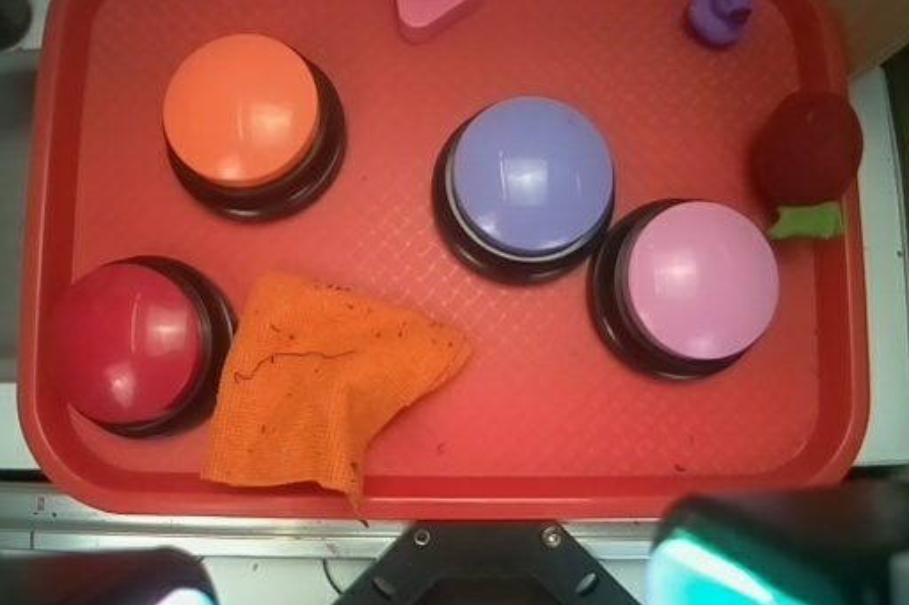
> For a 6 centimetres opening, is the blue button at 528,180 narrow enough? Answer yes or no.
no
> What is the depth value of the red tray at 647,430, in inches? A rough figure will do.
11 inches
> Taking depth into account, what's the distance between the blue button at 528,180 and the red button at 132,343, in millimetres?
186 millimetres
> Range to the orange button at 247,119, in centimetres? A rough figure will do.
26 centimetres
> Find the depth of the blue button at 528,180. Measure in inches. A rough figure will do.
10 inches
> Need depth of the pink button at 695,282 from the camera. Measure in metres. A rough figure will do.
0.26 metres
